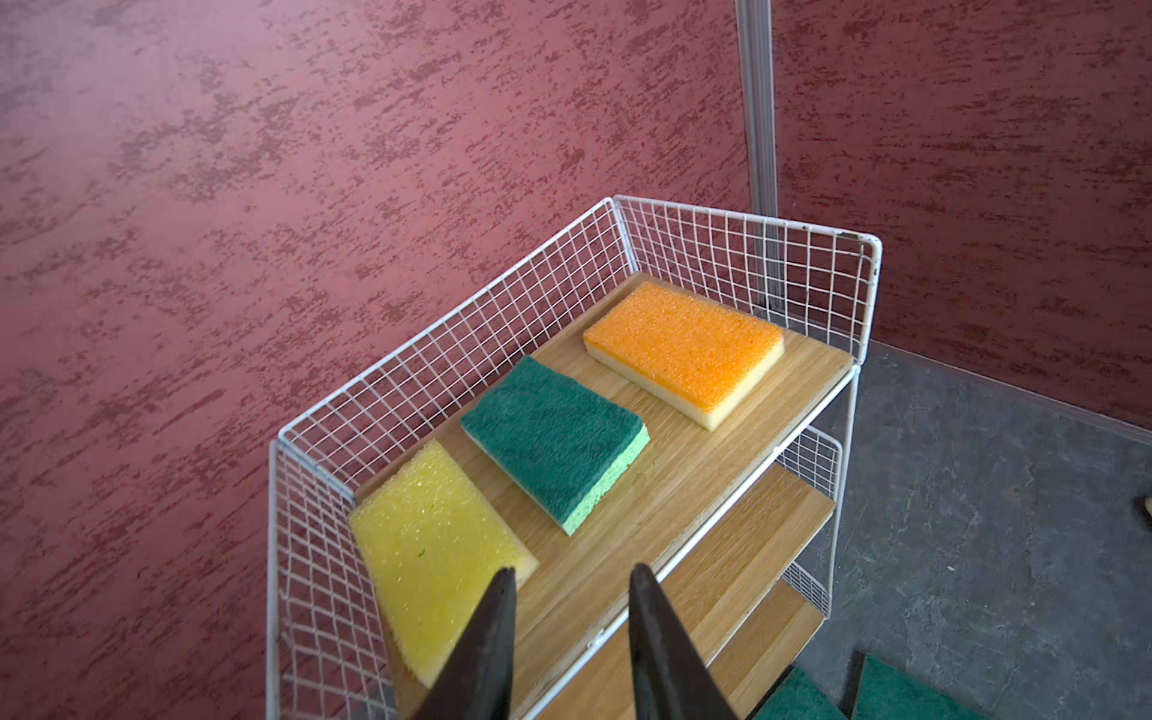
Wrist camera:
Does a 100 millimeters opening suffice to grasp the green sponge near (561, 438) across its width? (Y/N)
Y
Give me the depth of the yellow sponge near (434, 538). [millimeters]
220 millimeters
